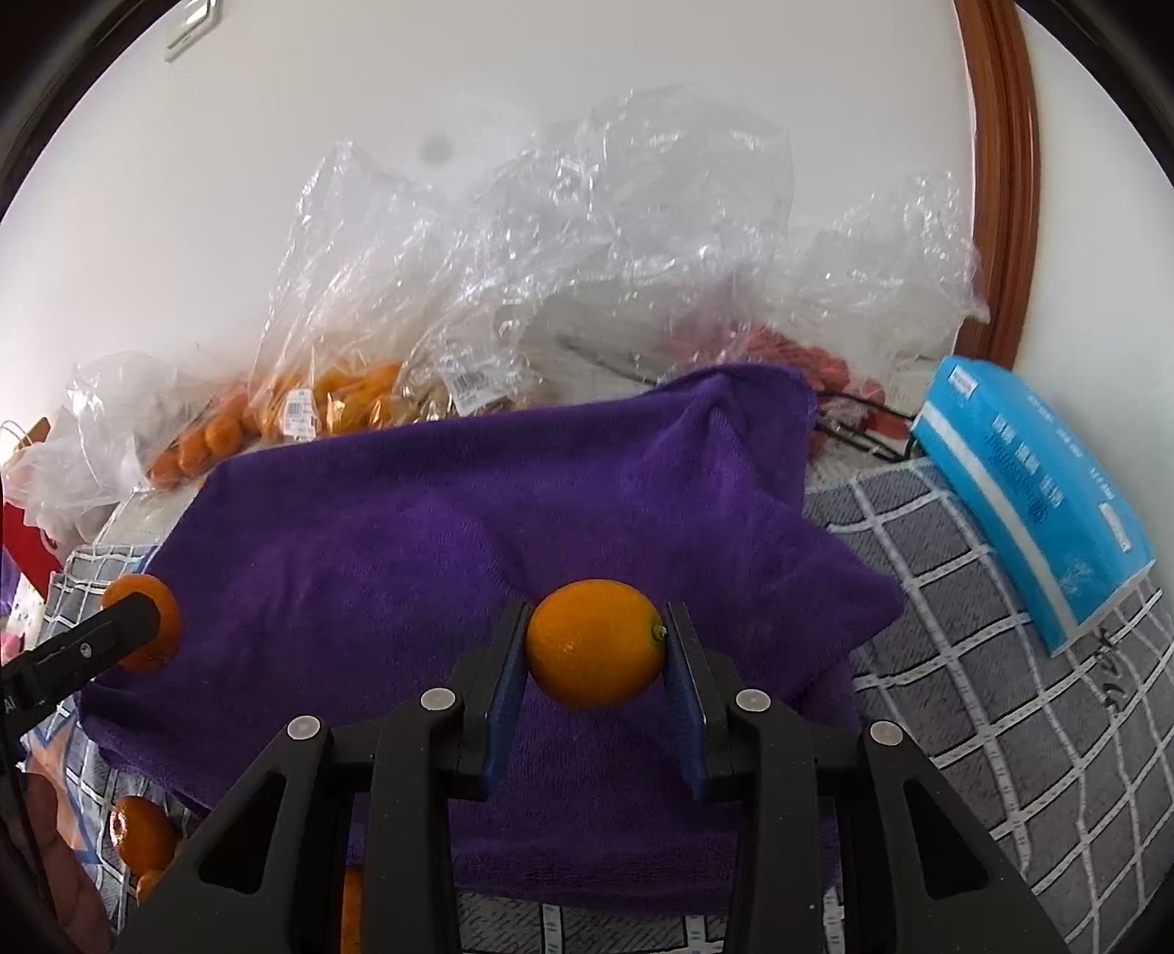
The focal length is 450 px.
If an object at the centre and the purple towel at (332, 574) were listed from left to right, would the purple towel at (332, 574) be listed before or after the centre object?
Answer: before
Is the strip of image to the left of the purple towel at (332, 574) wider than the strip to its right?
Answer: no
